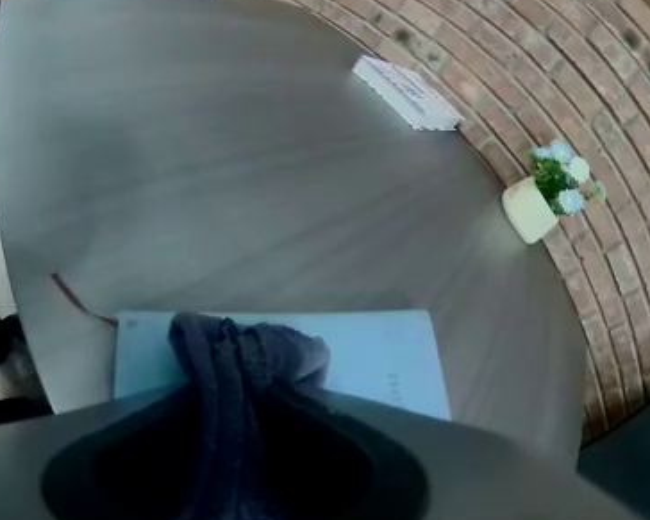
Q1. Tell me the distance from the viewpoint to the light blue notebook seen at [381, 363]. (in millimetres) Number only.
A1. 174

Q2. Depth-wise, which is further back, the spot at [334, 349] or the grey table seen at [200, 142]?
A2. grey table seen at [200, 142]

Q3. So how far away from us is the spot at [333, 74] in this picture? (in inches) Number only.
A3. 16

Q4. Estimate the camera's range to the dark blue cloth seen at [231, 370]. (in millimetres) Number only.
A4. 96

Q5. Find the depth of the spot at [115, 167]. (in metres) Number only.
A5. 0.14

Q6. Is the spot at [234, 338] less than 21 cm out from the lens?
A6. Yes

